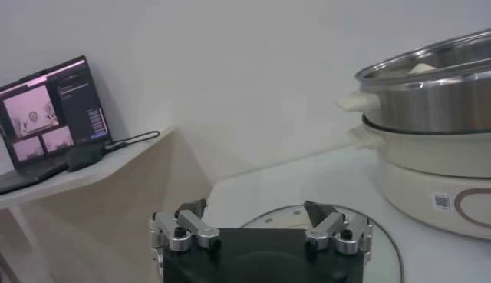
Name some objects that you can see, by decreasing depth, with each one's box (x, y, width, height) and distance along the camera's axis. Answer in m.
- laptop: [0, 56, 111, 139]; 0.721 m
- white electric steamer pot: [338, 30, 153, 209]; 0.292 m

